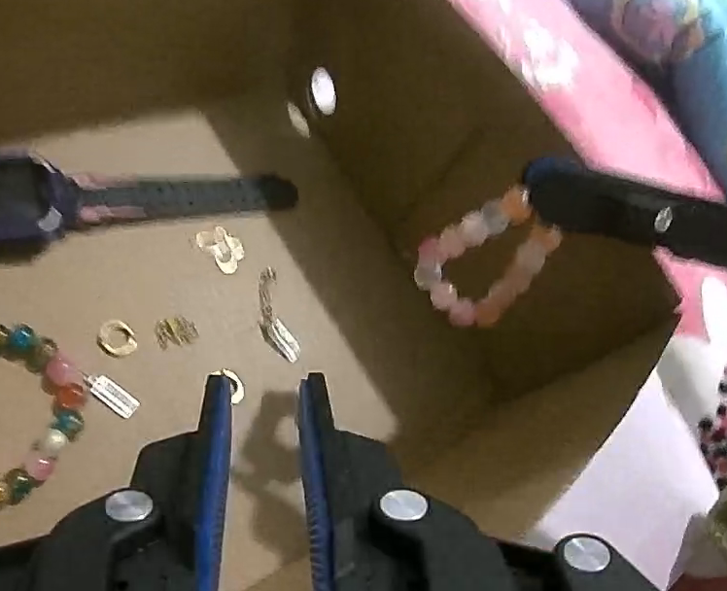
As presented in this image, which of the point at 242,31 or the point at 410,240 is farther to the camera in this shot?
the point at 410,240

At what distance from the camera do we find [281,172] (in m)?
0.283

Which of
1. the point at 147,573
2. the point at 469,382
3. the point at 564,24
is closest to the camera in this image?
the point at 147,573

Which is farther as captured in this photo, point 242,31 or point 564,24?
point 564,24

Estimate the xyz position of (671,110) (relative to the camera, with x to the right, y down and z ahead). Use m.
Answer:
(0.362, -0.201, 0.604)

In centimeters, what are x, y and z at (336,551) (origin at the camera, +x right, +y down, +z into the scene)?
(-0.2, 3.2, 7.0)

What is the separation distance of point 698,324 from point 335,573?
15.14 inches

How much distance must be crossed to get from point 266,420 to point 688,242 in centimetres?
15.7

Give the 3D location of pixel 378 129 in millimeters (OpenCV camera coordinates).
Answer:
(8, -78, 277)

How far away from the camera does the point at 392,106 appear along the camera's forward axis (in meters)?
0.266

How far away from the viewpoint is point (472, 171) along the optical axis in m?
0.251

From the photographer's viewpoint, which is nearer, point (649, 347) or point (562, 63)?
point (649, 347)

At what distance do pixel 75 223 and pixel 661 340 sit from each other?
0.739 feet

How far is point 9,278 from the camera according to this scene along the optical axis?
192 millimetres

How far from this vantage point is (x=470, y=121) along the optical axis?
9.54 inches

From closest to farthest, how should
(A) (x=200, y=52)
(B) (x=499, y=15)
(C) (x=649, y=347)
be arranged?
1. (C) (x=649, y=347)
2. (A) (x=200, y=52)
3. (B) (x=499, y=15)

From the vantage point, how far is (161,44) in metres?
0.224

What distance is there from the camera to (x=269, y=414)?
22.3 centimetres

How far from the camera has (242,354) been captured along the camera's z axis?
0.751ft

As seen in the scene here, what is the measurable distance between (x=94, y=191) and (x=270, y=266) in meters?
0.081

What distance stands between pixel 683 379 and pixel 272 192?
0.290 m

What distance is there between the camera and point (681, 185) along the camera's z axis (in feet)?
1.611

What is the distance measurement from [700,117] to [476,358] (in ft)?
1.601
